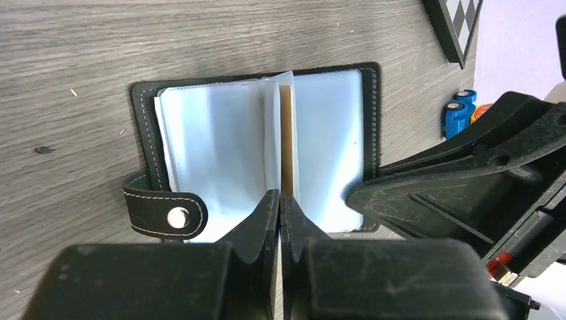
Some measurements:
Measured at the fingertips, my distance to the orange-tan credit card at column 287, row 143 is 2.8 cm.
